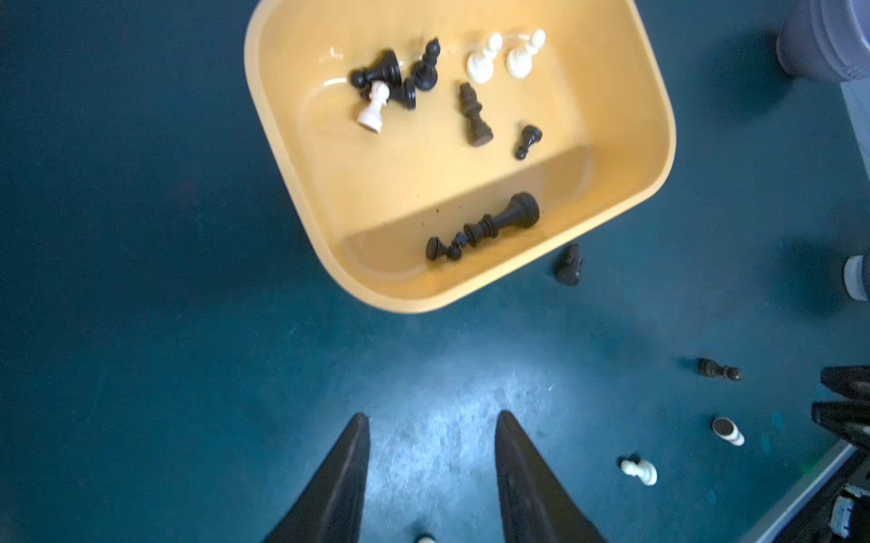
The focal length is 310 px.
Measure the sideways offset of the brown pawn at pixel (x=478, y=132) from the jaws. In m, please.
0.034 right

For the next grasp on the white pawn at pixel (x=521, y=55), shift left or shift right?
right

To aim straight at the brown pawn at pixel (x=478, y=132), how far up or down in the tool frame should the gripper travel? In m, please.
0.069 up

Should the arm shift up or down, in the image from its camera, to be aimed at the white pawn at pixel (x=521, y=55)?
up

